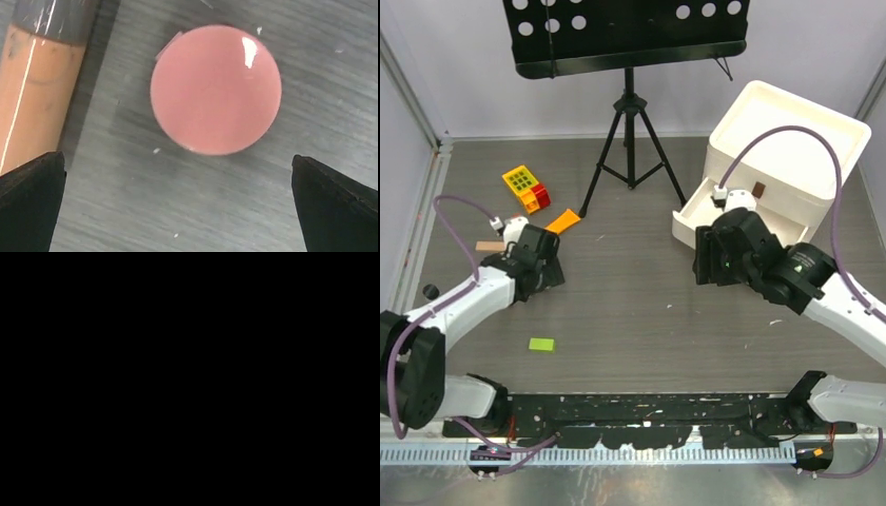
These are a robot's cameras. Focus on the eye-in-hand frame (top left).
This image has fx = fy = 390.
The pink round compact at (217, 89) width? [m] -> 0.055 m
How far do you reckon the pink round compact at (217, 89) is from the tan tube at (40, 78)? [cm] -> 7.1 cm
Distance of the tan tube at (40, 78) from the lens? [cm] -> 15.3 cm
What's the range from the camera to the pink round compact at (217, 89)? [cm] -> 16.2 cm
